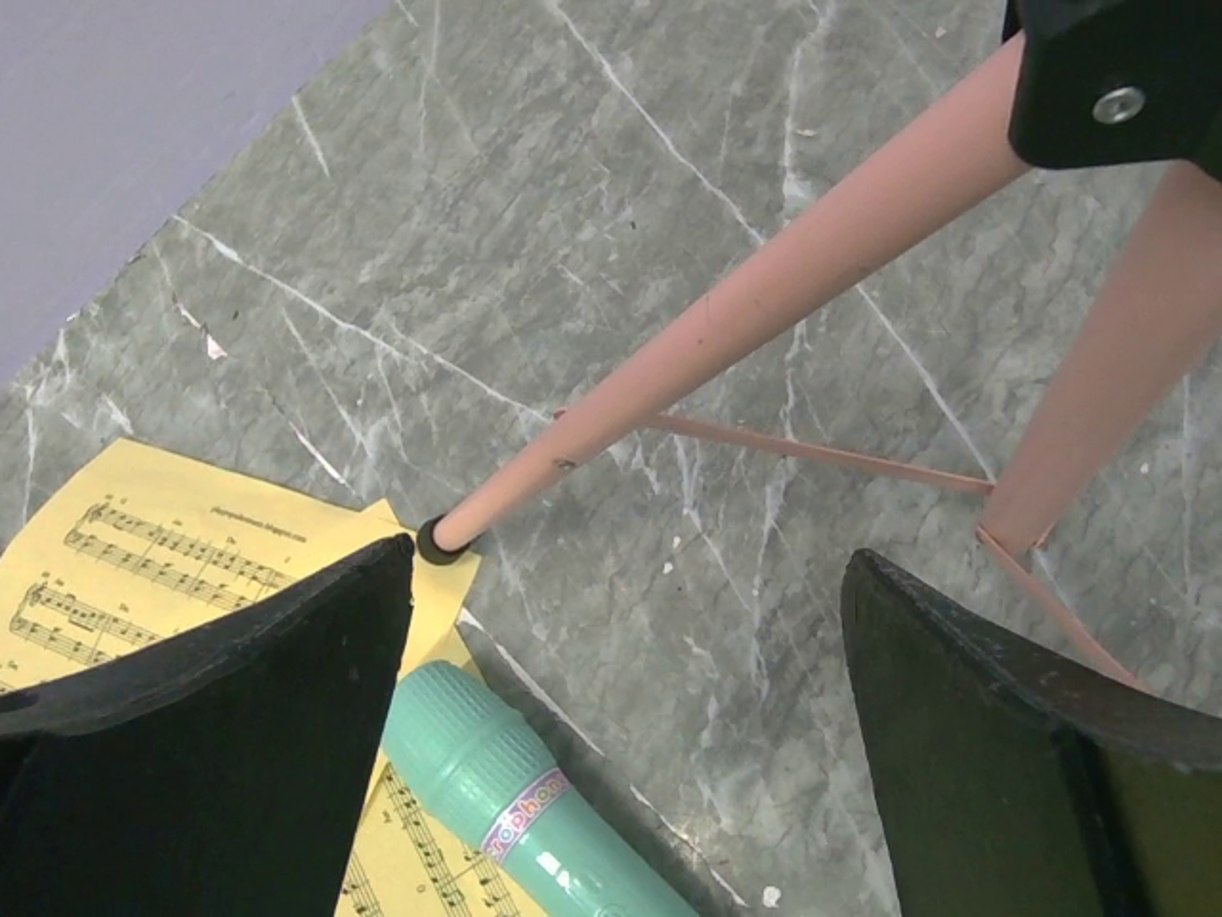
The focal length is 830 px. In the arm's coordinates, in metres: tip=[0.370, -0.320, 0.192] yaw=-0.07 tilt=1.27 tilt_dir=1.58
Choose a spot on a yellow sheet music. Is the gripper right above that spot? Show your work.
Yellow sheet music: at (157, 545)
Going straight down, the gripper lands at: (743, 679)
Error right in the image ≈ -0.255 m
Error up in the image ≈ 0.056 m
Image right, in the arm's axes = (cos(yaw), sin(yaw)) = (cos(-0.07), sin(-0.07)) = (0.998, -0.070)
Image up, in the arm's axes = (-sin(yaw), cos(yaw)) = (0.070, 0.998)
Move = error right × image right + error up × image up = -0.255 × (0.998, -0.070) + 0.056 × (0.070, 0.998) = (-0.251, 0.074) m
Target = tip + move = (0.370, -0.320) + (-0.251, 0.074) = (0.119, -0.246) m
Distance to move = √((-0.251)² + 0.074²) = 0.262 m
Lined up (within 0.02 m)? 0.262 ≥ 0.02, so no
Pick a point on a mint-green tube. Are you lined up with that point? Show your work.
Mint-green tube: at (520, 803)
Going straight down, the gripper lands at: (743, 679)
Error right in the image ≈ -0.072 m
Error up in the image ≈ -0.044 m
Image right, in the arm's axes = (cos(yaw), sin(yaw)) = (cos(-0.07), sin(-0.07)) = (0.998, -0.070)
Image up, in the arm's axes = (-sin(yaw), cos(yaw)) = (0.070, 0.998)
Move = error right × image right + error up × image up = -0.072 × (0.998, -0.070) + (-0.044) × (0.070, 0.998) = (-0.075, -0.039) m
Target = tip + move = (0.370, -0.320) + (-0.075, -0.039) = (0.295, -0.359) m
Distance to move = √((-0.075)² + (-0.039)²) = 0.085 m
Lined up (within 0.02 m)? 0.085 ≥ 0.02, so no
